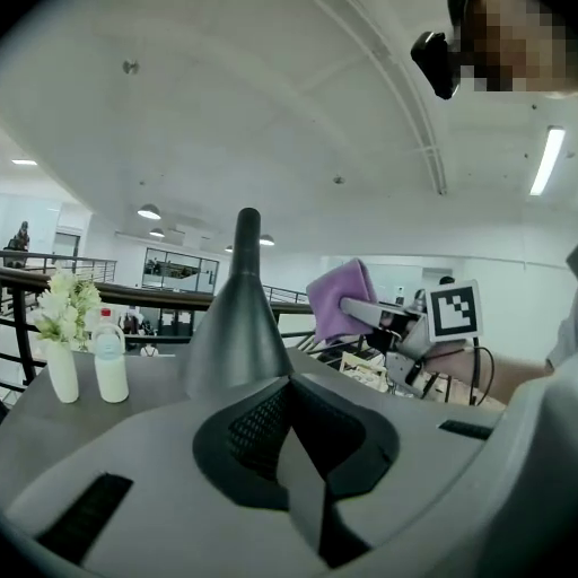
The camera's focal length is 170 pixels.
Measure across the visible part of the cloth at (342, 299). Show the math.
True span ~ 11.6 cm
Opposite edges: (311, 305), (375, 293)
Apparent span = sqrt((375 - 311)**2 + (305 - 293)**2) = 65 px
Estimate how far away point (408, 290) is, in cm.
362.0
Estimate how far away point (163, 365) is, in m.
0.556
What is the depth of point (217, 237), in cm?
618.6
